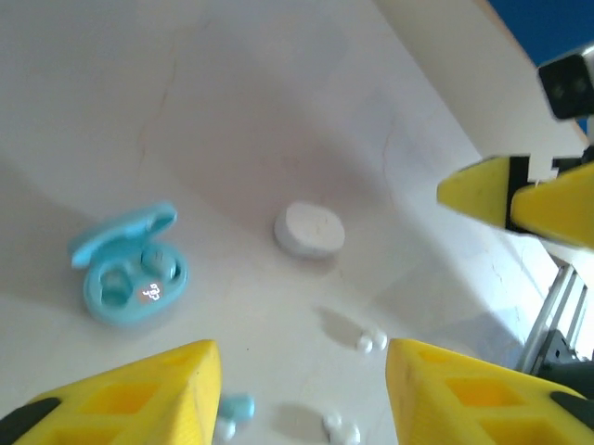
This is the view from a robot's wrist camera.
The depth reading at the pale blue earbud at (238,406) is 21.2 centimeters.
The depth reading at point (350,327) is 30.2 centimeters.
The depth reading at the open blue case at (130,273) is 20.9 centimeters.
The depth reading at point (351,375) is 28.2 centimeters.
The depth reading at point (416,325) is 34.7 centimeters.
